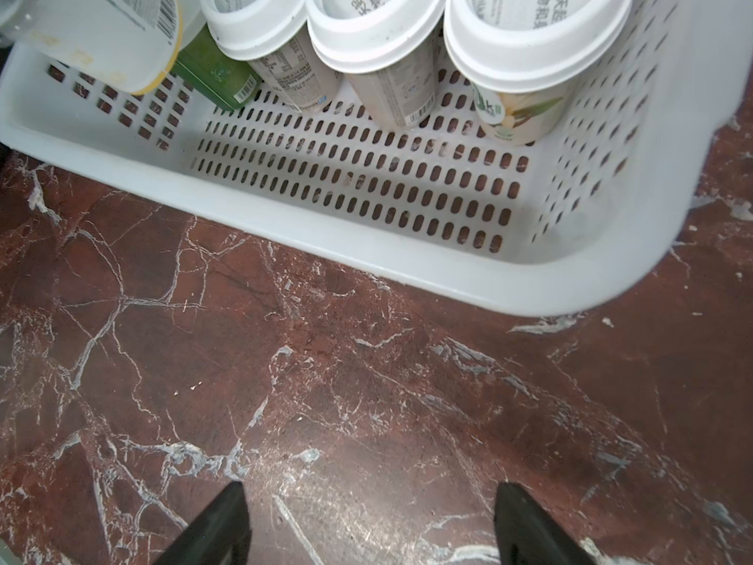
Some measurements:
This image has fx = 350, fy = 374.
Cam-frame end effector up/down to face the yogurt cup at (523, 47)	up
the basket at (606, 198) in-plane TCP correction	6.9 cm to the right, 6.7 cm up
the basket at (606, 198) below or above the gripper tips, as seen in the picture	above
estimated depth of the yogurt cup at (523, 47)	13.4 cm
